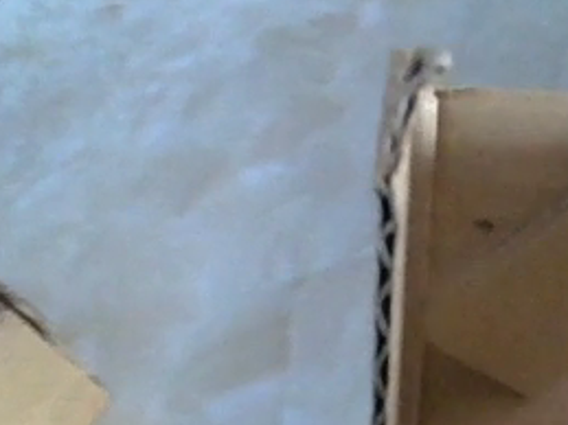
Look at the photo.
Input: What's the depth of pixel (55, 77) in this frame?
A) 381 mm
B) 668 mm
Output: A)
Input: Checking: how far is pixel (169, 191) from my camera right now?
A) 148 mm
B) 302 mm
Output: B)
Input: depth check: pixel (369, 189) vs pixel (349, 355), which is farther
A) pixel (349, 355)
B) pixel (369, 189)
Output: B)
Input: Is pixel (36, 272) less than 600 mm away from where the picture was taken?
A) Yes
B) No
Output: A)
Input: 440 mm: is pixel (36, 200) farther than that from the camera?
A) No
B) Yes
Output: A)
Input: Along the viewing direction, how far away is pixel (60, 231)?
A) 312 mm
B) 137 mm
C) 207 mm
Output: A)
